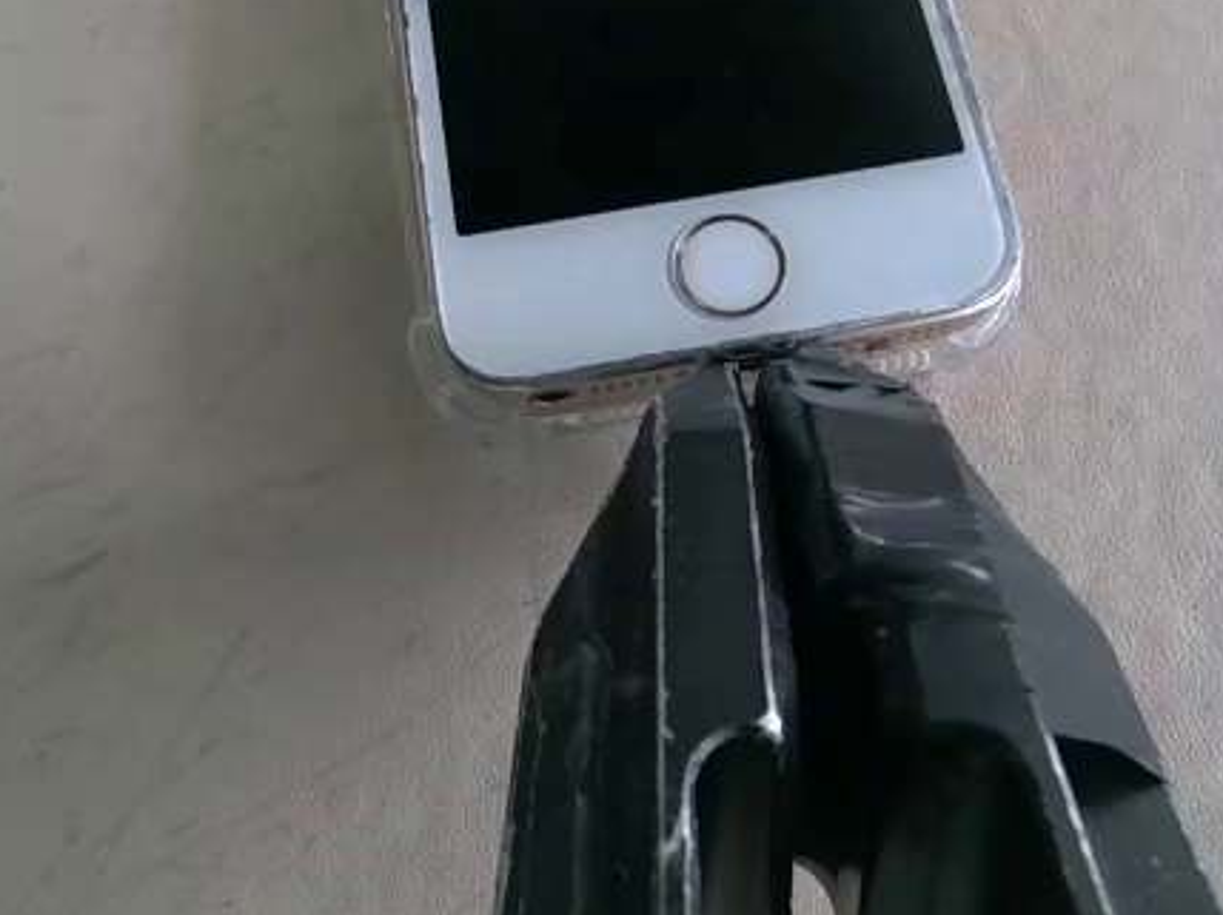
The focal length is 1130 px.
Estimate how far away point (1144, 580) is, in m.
0.112
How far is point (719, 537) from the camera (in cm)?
6.7
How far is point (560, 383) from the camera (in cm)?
10.5
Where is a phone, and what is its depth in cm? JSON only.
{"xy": [697, 132], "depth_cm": 11.0}
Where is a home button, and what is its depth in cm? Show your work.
Position in the image: (728, 263)
Edge pixels: (674, 266), (785, 266)
Size in pixels = 785 - 674 = 111 px
True size ~ 1.1 cm
Depth = focal length * true size / size in pixels = 1130 * 1.1 / 111 = 11.2 cm
